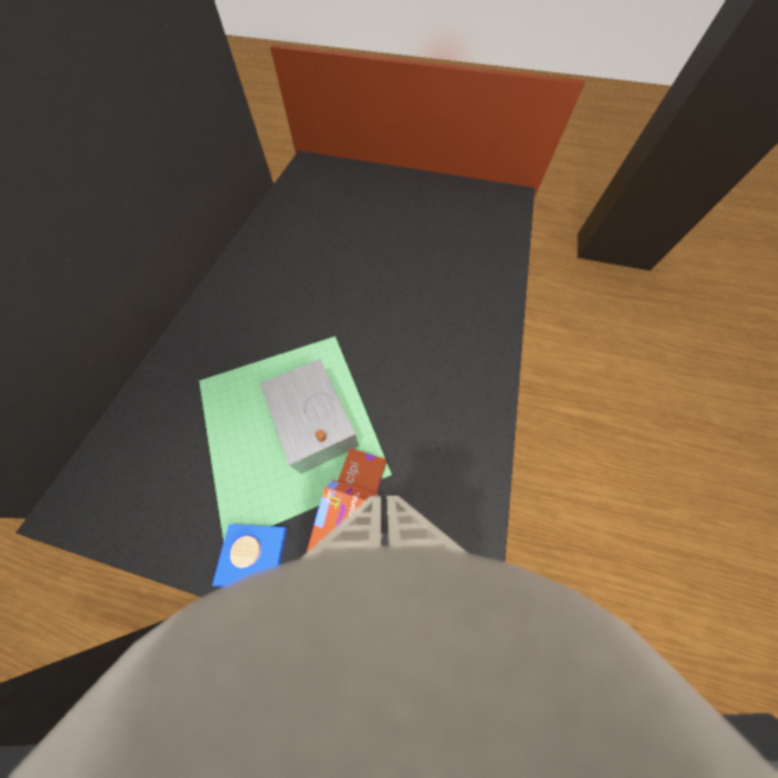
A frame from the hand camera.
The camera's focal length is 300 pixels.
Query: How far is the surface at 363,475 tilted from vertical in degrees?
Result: 90
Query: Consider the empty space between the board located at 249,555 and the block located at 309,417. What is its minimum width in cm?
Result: 8
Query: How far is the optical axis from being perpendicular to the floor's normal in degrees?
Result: 64
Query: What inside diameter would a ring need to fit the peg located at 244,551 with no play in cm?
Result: 4
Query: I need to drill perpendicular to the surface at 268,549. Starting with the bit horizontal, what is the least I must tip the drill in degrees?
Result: 89
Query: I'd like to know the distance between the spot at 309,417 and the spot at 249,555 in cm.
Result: 21
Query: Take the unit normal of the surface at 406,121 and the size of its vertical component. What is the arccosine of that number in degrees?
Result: 90
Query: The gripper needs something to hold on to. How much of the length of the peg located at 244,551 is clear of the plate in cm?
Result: 1
